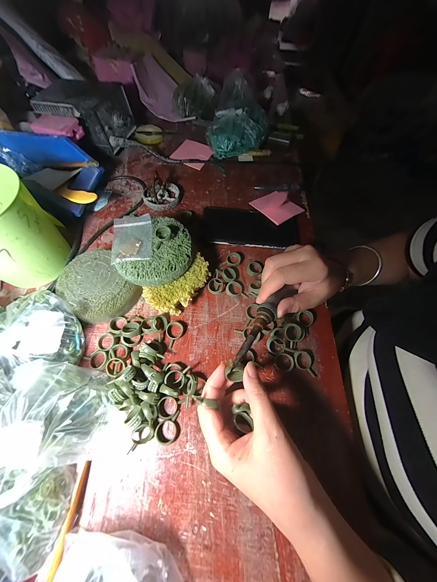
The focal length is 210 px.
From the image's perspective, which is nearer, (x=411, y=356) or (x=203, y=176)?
(x=411, y=356)

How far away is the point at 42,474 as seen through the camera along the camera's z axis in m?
0.186

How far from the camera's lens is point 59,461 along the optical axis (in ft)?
0.623

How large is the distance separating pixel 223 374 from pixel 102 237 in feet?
0.982

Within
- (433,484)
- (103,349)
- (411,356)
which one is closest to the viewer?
(433,484)

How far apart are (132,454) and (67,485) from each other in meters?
0.059

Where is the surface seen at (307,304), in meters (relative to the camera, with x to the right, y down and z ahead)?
(0.107, 0.017, 0.247)

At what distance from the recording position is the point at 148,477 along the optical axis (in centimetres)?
21.4

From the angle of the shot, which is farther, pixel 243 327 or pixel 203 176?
pixel 203 176

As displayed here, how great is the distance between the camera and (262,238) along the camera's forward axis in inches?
13.69

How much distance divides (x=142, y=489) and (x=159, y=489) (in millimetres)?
18

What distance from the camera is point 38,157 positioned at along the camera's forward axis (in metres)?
0.364

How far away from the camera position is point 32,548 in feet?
0.560

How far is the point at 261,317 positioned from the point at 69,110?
1.644 ft

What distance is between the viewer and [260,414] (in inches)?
7.11

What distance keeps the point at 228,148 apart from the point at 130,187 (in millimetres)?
223

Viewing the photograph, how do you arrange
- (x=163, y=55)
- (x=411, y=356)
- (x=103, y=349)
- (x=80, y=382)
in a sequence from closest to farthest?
(x=411, y=356) → (x=80, y=382) → (x=103, y=349) → (x=163, y=55)

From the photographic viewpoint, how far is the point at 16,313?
0.778 ft

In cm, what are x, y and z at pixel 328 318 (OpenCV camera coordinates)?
(16.1, 4.0, 30.1)

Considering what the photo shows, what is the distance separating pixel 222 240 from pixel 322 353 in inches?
8.94

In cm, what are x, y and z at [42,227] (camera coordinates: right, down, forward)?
(-22.4, -8.1, 26.2)

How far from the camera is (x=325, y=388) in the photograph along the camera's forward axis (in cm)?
25.9

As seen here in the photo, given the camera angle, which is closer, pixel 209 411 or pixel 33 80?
pixel 209 411
